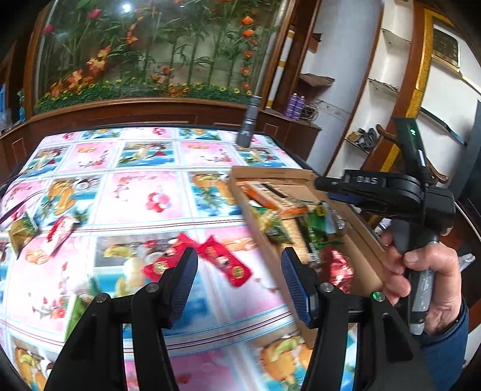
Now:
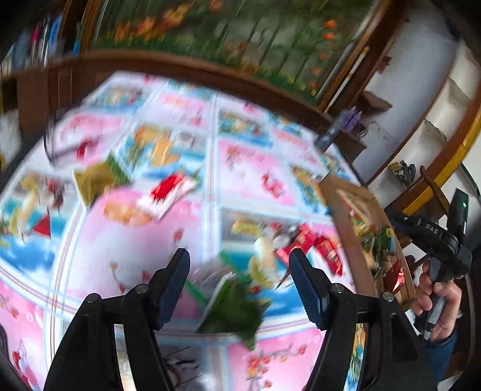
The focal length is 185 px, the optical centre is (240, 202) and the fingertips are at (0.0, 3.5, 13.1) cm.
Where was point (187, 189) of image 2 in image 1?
[70, 227]
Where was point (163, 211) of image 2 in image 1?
[51, 249]
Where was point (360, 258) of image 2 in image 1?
[270, 254]
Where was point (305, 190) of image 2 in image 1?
[203, 195]
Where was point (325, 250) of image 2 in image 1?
[212, 256]
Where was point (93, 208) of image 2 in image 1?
[20, 255]
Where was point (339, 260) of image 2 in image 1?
[241, 264]
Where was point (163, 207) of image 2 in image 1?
[51, 247]
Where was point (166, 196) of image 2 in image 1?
[53, 237]
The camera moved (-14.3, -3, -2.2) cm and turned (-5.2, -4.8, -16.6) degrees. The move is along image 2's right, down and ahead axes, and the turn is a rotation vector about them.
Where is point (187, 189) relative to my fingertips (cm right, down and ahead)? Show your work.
Match in image 1: (70, 227)
Lens distortion: too large to triangulate
Estimated depth ≈ 19.6 cm
Right of the camera = (x - centre x) · depth / focal length = (187 - 240) · 19.6 / 185 = -5.6 cm
Down from the camera = (y - centre y) · depth / focal length = (189 - 202) · 19.6 / 185 = -1.4 cm
Offset = (right, down, depth) - fingertips = (-5.6, -1.4, 19.6) - (0.0, 3.5, 13.1) = (-5.6, -4.9, 6.5) cm
Would closing now pinch that exact spot? no
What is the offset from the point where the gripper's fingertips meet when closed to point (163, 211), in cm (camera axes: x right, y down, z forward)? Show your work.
Match in image 1: (51, 249)
Lens distortion: too large to triangulate
Estimated depth ≈ 16.9 cm
Right of the camera ≈ -7.5 cm
Down from the camera ≈ 0.8 cm
Offset = (right, down, depth) - fingertips = (-7.5, 0.8, 16.9) - (0.0, 3.5, 13.1) = (-7.5, -2.7, 3.8) cm
Would closing now pinch that exact spot? no
